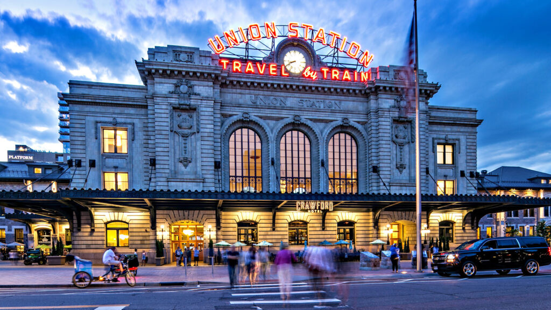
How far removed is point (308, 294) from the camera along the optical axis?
13531 mm

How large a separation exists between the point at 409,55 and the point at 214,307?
18.5 m

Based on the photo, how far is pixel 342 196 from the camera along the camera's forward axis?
28.8 meters

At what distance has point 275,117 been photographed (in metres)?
35.2

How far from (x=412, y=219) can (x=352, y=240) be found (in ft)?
21.5

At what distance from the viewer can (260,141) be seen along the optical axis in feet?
117

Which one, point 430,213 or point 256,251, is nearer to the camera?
point 256,251

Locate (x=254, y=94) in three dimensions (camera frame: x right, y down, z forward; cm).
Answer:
(-209, -589, 3509)

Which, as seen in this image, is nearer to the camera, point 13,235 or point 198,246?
point 198,246

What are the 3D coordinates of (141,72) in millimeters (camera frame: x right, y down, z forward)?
(-12429, -7677, 33250)

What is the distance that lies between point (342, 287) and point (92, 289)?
36.0 ft

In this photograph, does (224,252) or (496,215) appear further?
(496,215)

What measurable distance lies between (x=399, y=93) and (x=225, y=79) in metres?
17.9

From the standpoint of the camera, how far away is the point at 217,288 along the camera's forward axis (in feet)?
53.4

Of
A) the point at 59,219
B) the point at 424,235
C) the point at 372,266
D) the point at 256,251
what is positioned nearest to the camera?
the point at 256,251

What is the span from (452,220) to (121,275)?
3328cm

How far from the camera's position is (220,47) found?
1427 inches

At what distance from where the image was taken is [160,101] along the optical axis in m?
32.1

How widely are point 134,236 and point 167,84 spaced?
13.9 m

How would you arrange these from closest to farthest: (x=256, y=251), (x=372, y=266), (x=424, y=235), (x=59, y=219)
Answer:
(x=256, y=251) < (x=372, y=266) < (x=424, y=235) < (x=59, y=219)

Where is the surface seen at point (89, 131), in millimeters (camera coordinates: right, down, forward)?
(-16793, -2114, 32312)

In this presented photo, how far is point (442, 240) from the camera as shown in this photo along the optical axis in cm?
3512

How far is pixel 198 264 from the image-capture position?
29438mm
